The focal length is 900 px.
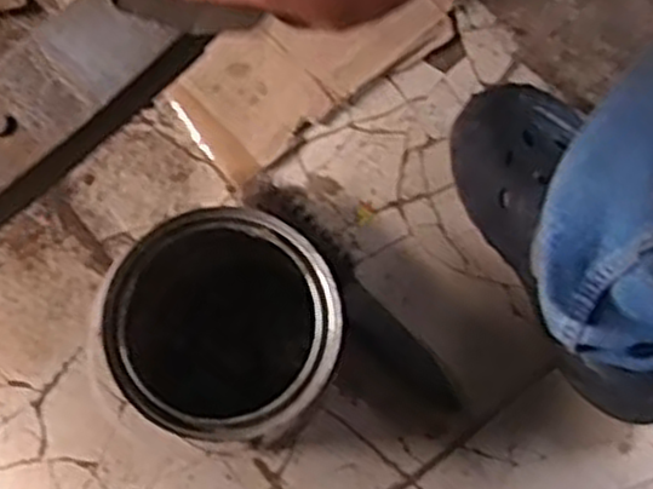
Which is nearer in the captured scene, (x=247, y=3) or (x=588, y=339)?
(x=247, y=3)

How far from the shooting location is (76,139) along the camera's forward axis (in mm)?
498

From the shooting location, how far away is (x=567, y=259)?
0.603 meters

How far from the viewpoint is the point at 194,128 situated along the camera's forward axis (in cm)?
75.8

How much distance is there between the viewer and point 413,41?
0.800 metres

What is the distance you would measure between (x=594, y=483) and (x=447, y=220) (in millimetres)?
231

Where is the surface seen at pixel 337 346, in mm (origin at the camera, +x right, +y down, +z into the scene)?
(7, 64, 563)

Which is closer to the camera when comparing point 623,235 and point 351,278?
point 623,235

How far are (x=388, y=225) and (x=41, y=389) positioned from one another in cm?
31.1

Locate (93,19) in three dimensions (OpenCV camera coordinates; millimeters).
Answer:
(-133, -128, 507)

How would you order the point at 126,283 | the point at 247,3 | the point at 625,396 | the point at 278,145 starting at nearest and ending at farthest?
the point at 247,3
the point at 126,283
the point at 625,396
the point at 278,145

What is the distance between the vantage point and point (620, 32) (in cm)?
81.4

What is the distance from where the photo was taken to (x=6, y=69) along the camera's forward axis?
498 mm

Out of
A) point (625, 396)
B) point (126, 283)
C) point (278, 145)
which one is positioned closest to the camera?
point (126, 283)

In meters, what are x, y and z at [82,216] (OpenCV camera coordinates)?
(-0.204, -0.024, 0.741)

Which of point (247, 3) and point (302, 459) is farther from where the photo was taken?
point (302, 459)

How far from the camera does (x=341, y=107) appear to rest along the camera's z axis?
77.4 centimetres

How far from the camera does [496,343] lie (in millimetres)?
716

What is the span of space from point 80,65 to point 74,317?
28.1 cm

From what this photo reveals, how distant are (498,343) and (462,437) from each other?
0.263 ft

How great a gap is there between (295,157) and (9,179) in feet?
1.025

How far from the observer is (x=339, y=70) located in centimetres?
78.0

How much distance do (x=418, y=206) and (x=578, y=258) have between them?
17.9 cm
